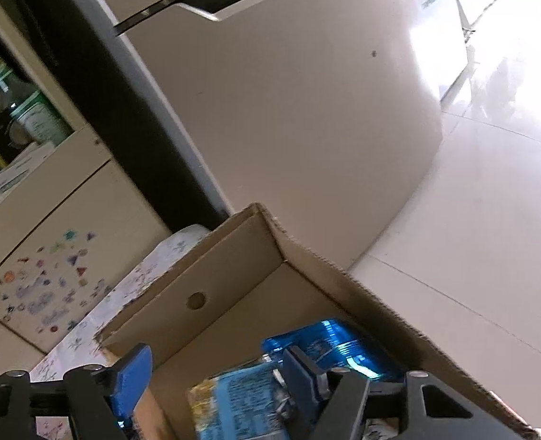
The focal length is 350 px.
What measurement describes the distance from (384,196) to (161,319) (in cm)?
51.0

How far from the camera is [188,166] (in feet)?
1.630

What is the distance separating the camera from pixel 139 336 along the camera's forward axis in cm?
28.2

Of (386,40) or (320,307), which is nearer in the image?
(320,307)

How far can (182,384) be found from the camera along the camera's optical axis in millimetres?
286

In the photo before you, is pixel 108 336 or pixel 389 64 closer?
pixel 108 336

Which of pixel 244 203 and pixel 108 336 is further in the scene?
pixel 244 203

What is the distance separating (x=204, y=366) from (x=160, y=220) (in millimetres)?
254

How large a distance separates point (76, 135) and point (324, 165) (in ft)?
1.121

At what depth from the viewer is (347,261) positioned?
2.143 feet

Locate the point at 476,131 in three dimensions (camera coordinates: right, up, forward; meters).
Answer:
(0.579, 0.263, 0.844)

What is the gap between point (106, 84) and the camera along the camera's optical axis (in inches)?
17.48

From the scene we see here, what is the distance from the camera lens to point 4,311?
349mm

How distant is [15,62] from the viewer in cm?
32.7

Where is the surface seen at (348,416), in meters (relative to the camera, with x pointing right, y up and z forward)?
(0.018, -0.042, 0.067)

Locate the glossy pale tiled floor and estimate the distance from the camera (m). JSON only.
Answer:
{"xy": [513, 159], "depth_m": 0.728}

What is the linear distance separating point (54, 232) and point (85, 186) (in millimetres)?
69

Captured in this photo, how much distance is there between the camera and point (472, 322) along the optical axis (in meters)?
0.511
